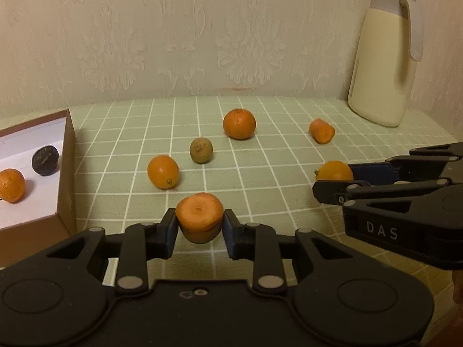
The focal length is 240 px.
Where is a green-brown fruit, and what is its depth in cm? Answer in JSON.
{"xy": [201, 150], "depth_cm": 26.0}
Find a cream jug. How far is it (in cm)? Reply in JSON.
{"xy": [382, 68], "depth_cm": 30.9}
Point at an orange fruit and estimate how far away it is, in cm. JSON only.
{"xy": [10, 185], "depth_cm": 19.1}
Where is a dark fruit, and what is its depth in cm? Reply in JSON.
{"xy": [44, 160], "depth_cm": 23.5}
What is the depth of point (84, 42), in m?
0.373
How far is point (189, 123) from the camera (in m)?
0.347
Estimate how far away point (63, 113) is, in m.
0.294
